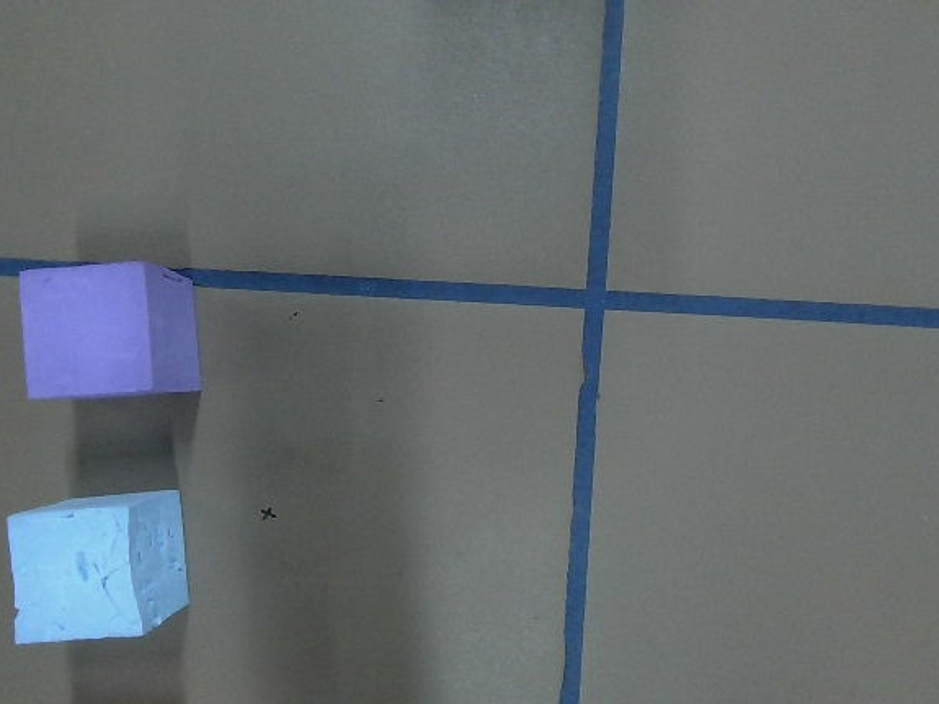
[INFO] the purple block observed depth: 34.4 cm
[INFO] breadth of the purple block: 8.0 cm
